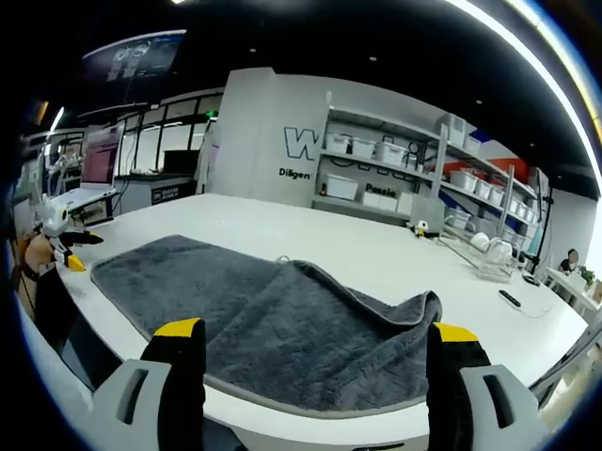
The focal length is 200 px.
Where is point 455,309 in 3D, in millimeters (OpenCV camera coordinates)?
(347, 183, 368)

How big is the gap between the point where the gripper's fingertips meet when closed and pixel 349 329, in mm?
191

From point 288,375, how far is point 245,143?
3012 millimetres

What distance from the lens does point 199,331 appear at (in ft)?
0.287

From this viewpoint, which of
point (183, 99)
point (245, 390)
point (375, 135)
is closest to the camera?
point (245, 390)

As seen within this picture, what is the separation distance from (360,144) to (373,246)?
6.162 feet

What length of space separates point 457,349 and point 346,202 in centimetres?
238.4

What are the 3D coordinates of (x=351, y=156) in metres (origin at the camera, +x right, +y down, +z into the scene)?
(0.444, -0.898, 2.146)

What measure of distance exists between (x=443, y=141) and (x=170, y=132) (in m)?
5.127

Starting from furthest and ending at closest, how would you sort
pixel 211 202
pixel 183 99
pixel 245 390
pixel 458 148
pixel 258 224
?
pixel 183 99, pixel 458 148, pixel 211 202, pixel 258 224, pixel 245 390

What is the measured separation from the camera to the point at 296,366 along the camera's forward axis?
20.4 centimetres

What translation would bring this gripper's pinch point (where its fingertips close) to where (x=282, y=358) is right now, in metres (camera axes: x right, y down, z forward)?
(-0.049, 0.100, 0.086)

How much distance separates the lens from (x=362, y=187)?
279.9 centimetres

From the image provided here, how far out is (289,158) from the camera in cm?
276.3

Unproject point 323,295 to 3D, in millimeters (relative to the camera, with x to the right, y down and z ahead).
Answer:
(20, 117, 369)

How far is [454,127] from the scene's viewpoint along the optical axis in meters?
1.866

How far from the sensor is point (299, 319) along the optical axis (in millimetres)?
293

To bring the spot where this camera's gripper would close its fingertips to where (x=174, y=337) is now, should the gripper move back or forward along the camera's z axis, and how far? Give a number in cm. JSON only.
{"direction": "back", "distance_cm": 5.6}

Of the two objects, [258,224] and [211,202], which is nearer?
[258,224]

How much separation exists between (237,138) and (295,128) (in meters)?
0.884

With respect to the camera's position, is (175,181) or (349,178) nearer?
(175,181)

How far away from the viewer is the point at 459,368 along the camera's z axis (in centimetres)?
5.2

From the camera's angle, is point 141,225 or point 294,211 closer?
point 141,225

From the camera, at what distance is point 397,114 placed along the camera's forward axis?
2423 millimetres

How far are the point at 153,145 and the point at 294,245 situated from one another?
16.722 feet

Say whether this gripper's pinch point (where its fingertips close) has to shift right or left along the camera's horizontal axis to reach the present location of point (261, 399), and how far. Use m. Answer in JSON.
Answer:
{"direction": "left", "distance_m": 0.067}

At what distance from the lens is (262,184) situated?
2885 millimetres
